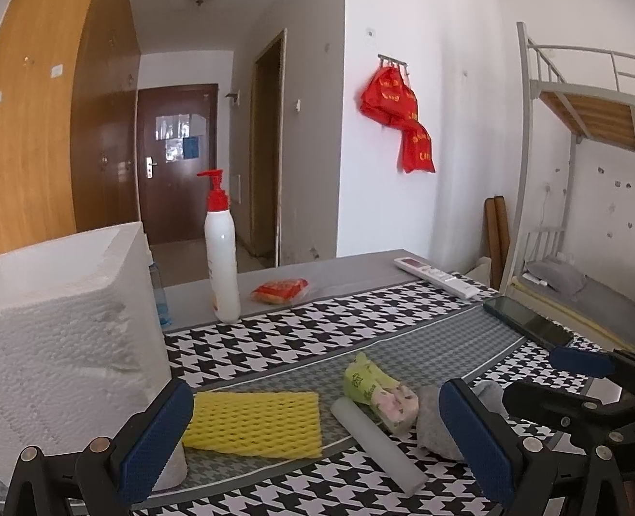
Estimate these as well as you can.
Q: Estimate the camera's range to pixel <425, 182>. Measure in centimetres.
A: Pixel <425, 182> sits about 169 cm away.
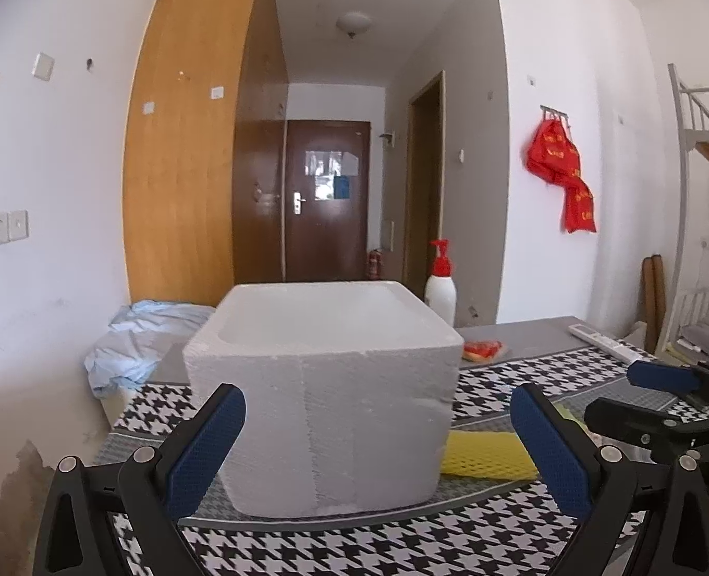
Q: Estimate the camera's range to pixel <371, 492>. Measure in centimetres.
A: Pixel <371, 492> sits about 22 cm away.
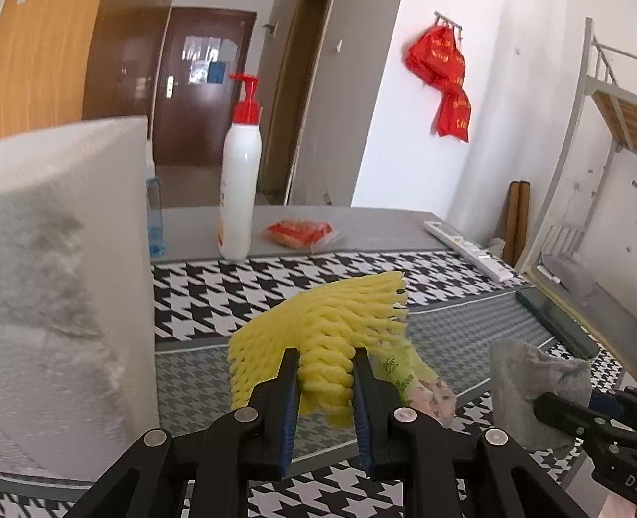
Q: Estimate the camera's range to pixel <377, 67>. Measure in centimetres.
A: Pixel <377, 67> sits about 118 cm away.
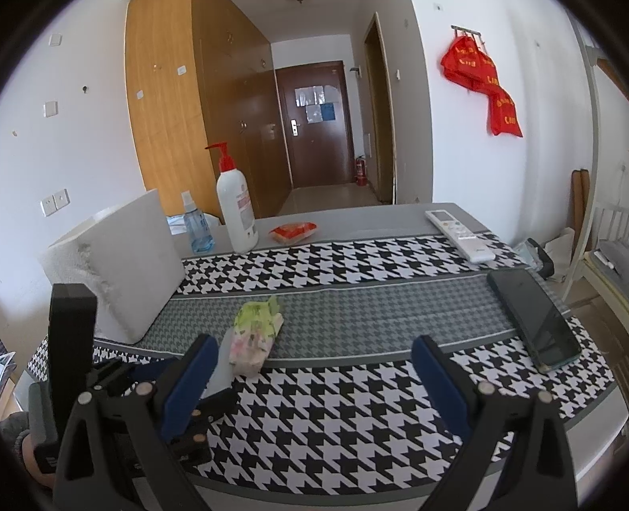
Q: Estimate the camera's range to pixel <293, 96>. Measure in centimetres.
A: Pixel <293, 96> sits about 314 cm away.
